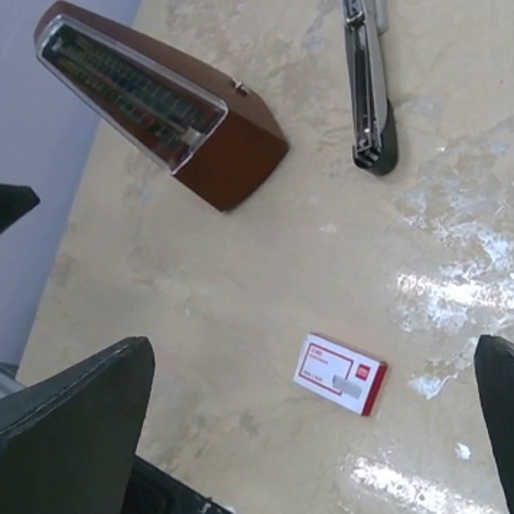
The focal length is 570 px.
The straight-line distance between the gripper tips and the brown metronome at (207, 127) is 36.1cm.
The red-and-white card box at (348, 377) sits 25.8cm from the gripper's fingertips.
